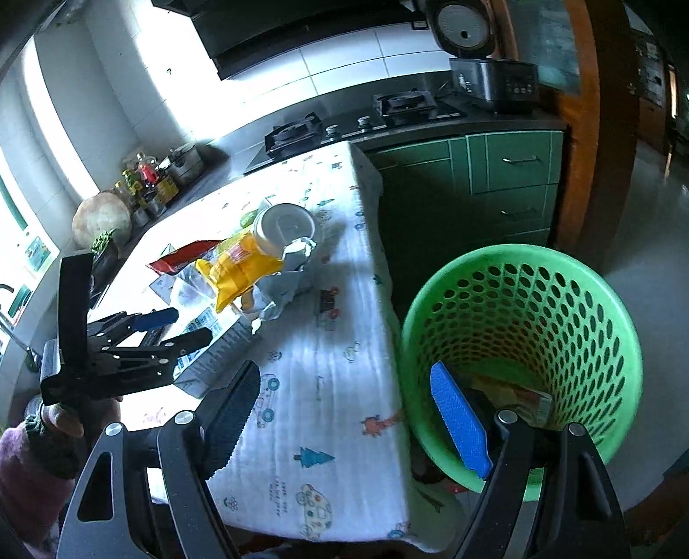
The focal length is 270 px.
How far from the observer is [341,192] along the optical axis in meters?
0.44

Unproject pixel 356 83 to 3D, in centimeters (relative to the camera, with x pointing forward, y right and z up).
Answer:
(95.0, 5.2, 86.0)

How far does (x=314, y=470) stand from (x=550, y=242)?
1.23 m

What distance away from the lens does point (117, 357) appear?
146mm

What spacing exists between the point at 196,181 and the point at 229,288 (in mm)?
1082

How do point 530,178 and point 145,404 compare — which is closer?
point 145,404

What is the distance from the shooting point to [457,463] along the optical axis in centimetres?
15.1

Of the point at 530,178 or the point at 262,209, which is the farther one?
the point at 530,178

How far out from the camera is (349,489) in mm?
148

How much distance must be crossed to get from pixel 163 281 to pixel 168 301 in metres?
0.04

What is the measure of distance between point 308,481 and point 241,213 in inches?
19.75

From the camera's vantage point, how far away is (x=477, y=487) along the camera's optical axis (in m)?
0.13

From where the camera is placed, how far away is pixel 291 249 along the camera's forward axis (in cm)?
27.3

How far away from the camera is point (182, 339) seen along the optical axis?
192 mm

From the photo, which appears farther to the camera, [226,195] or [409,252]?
[409,252]

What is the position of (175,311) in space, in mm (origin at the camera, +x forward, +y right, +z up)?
(258, -190, -34)

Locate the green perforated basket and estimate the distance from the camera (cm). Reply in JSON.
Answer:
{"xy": [541, 302], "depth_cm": 28.6}

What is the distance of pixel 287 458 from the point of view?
0.18 meters
